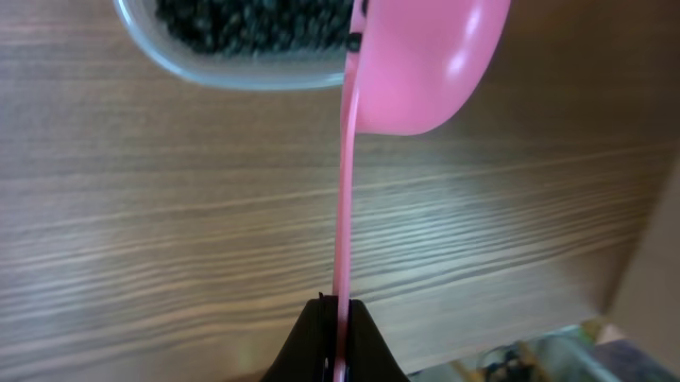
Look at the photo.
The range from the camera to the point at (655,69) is 35 cm.
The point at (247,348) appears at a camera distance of 35 cm.
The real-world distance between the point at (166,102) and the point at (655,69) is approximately 46 cm.
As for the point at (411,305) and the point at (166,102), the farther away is the point at (411,305).
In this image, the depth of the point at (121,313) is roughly 29 cm.
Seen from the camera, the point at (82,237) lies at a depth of 26 cm.
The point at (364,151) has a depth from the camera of 29 cm.
